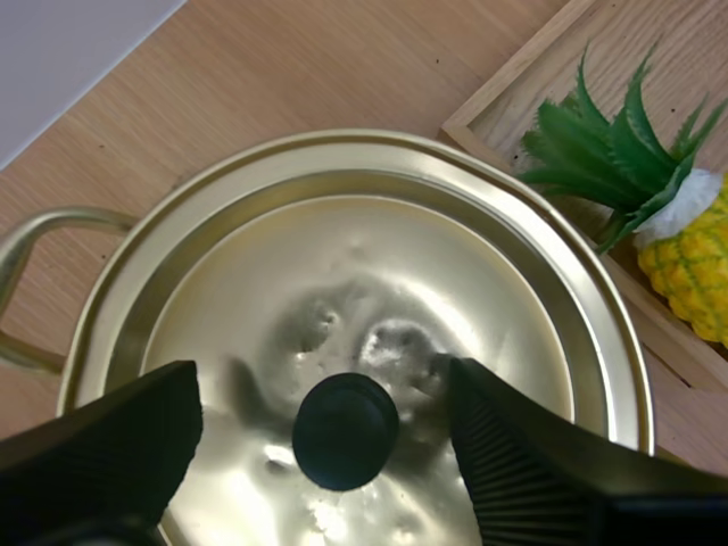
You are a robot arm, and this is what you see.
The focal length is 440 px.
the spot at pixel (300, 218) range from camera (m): 0.14
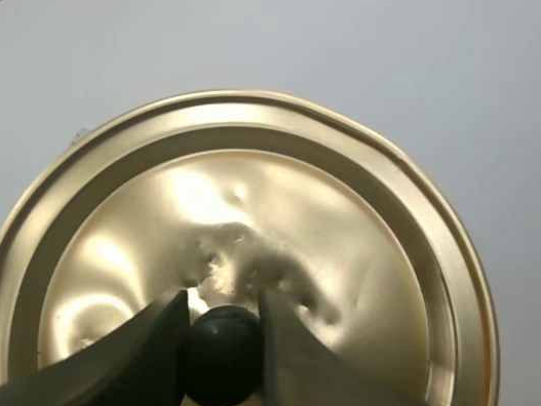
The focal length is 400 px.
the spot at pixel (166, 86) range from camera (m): 0.31
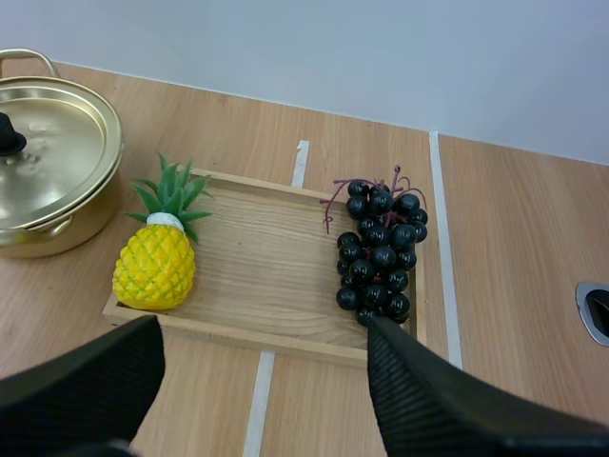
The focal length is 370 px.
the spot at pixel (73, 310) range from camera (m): 0.31
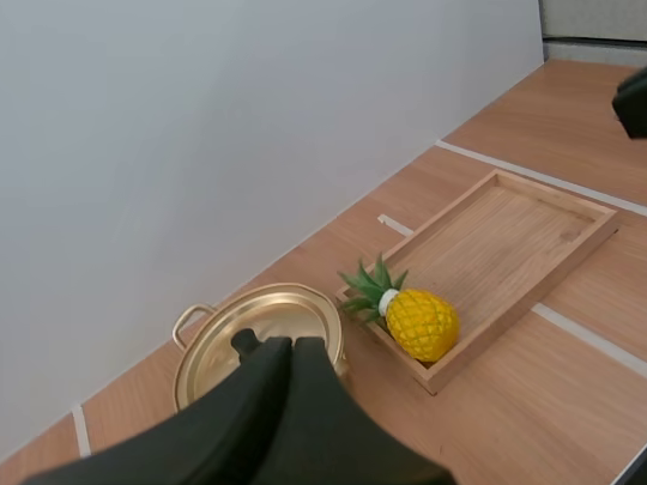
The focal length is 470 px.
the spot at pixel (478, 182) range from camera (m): 0.57
